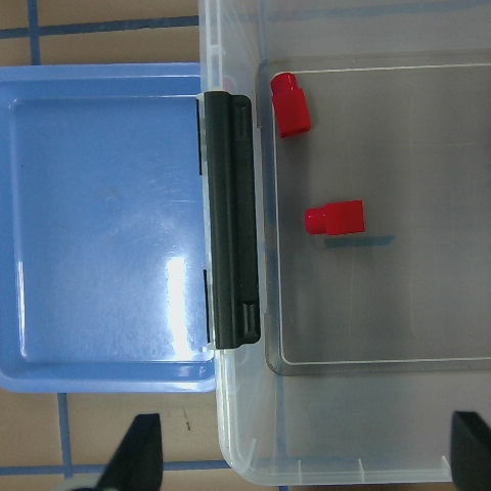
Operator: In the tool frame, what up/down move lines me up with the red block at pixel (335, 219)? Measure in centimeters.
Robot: 5.3 cm up.
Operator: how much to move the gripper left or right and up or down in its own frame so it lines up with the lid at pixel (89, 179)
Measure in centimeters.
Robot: 20.9 cm left, 9.3 cm up.
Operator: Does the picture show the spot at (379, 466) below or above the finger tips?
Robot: Below.
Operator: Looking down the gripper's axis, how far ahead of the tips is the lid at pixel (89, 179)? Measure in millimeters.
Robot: 358 mm.
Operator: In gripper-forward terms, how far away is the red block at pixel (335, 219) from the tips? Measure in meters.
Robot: 0.310 m.
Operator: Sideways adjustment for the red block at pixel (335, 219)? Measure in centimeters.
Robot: 4.8 cm right.
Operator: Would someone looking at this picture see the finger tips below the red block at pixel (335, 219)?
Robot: Yes.
